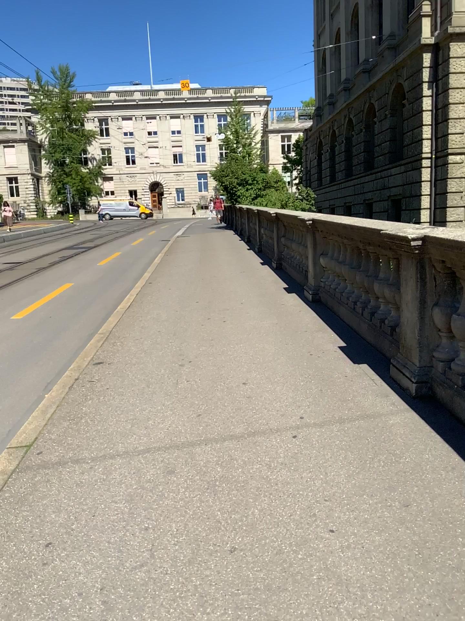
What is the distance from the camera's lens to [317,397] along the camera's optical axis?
3486 millimetres

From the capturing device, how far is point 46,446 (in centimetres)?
309

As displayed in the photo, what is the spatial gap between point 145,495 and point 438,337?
6.49 feet

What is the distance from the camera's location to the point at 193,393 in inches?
147

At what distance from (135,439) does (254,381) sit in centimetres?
110

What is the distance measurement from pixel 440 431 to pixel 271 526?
3.91 ft

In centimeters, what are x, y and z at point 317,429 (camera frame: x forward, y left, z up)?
(303, -49, -71)

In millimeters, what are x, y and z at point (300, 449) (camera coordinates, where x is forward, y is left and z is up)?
(2822, -366, -765)

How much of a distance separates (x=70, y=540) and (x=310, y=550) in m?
1.01

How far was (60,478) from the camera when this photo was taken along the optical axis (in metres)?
2.71

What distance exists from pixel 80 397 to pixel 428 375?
8.06 feet

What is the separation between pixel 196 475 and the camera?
2645 mm

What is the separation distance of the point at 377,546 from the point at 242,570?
54 cm

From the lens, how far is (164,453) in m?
2.89

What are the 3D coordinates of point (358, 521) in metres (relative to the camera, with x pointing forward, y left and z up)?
(2.17, -0.53, -0.89)

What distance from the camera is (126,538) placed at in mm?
2188

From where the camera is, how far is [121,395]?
379 centimetres

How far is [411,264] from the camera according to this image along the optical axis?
3.29 metres
